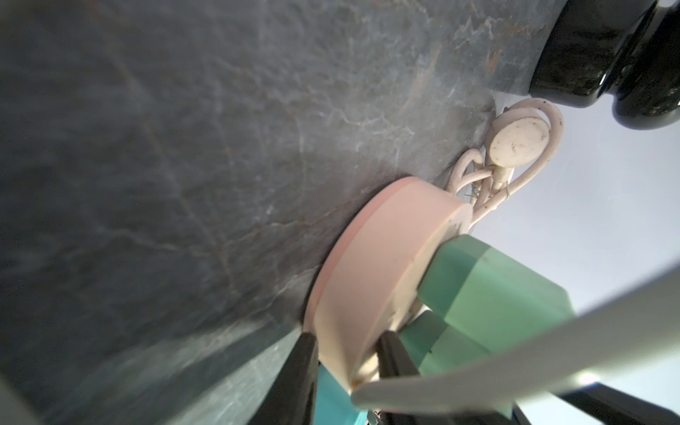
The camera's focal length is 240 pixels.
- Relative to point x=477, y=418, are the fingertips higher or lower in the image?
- higher
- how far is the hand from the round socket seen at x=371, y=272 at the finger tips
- 3.4 cm
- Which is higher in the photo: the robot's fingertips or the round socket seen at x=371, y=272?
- the round socket seen at x=371, y=272
